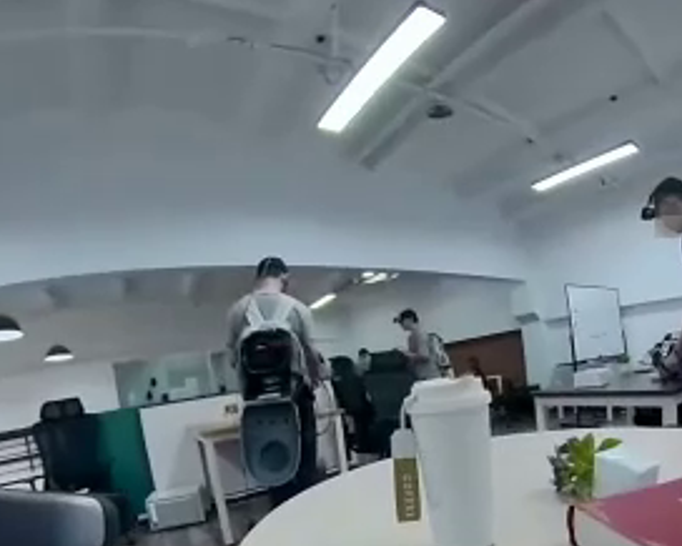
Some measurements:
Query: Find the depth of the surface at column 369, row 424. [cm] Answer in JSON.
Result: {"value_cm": 280.8}
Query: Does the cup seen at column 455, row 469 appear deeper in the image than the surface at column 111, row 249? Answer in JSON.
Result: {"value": false}
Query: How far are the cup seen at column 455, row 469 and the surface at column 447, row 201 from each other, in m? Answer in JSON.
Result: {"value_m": 5.123}
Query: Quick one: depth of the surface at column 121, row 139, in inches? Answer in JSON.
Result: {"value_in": 138.3}
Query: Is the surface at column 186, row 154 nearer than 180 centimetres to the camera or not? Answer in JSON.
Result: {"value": false}
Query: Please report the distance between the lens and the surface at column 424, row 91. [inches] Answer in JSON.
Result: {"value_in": 121.6}
